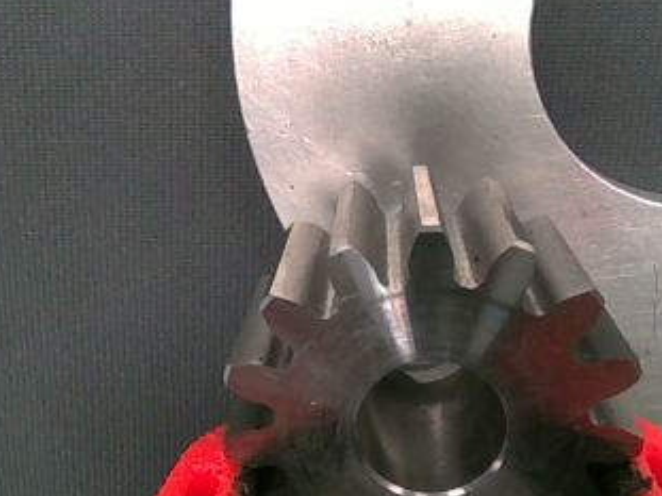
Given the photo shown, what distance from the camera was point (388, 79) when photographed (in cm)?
11.7

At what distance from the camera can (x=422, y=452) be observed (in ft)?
0.280

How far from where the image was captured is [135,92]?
12.8 cm

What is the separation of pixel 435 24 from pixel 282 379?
0.060m

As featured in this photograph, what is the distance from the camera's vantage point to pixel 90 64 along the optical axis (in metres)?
0.128

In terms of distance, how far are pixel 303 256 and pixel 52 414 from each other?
85 mm

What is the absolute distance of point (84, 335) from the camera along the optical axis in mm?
142

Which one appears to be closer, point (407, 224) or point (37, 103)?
point (407, 224)

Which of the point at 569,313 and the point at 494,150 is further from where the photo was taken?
the point at 494,150

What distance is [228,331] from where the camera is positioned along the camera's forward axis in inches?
5.47

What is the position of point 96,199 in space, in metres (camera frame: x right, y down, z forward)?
(-0.038, -0.008, 0.134)

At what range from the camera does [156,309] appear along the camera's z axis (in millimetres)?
139

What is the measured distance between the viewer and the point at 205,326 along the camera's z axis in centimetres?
13.9

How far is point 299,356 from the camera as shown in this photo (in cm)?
7.7

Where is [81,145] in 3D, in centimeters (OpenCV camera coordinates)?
(-4.0, -1.6, 13.2)

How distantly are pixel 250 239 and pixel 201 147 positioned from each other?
16 millimetres

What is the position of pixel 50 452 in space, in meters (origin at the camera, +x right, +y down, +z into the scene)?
(-0.051, 0.037, 0.151)

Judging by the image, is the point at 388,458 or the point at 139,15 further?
the point at 139,15

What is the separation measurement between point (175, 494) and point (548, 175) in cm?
7.1

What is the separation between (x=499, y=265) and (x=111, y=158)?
0.254 ft

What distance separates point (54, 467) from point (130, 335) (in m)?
0.032
